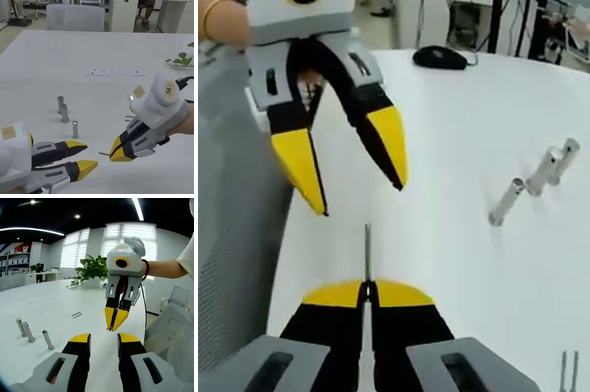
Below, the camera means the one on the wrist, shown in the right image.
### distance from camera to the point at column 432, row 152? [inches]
Approximately 11.7 inches.

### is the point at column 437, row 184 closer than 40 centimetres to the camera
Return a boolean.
true

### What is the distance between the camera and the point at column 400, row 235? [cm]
It's 23.5 centimetres away.

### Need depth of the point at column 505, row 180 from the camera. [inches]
That's 10.7 inches.

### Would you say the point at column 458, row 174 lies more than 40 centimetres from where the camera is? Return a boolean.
false

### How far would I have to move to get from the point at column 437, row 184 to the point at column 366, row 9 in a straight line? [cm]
About 405.8 centimetres, straight-line.

